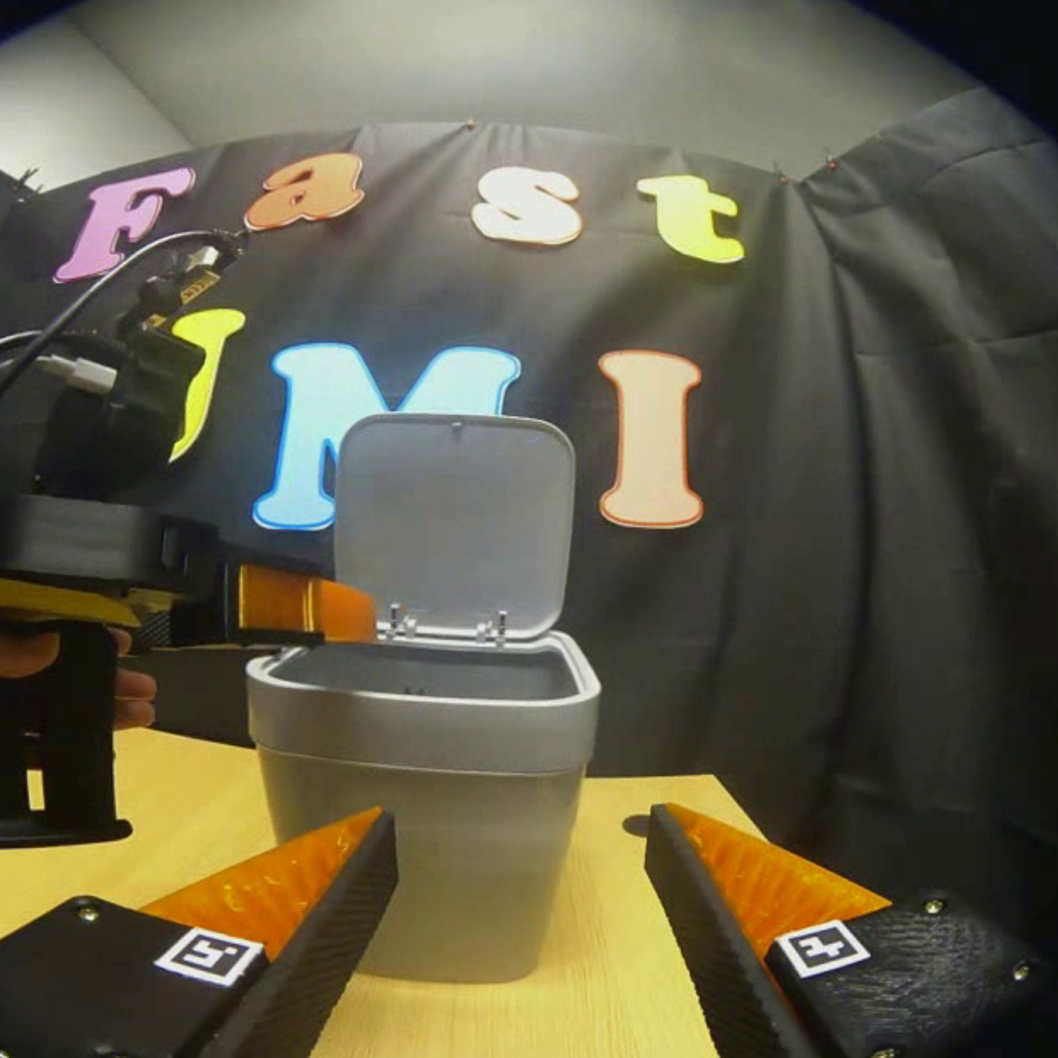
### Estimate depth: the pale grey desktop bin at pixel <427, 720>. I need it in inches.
10.1in

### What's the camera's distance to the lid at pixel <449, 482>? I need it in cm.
42.7cm

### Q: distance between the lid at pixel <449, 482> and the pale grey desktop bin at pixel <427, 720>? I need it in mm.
242mm

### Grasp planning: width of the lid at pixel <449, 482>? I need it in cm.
19.7cm

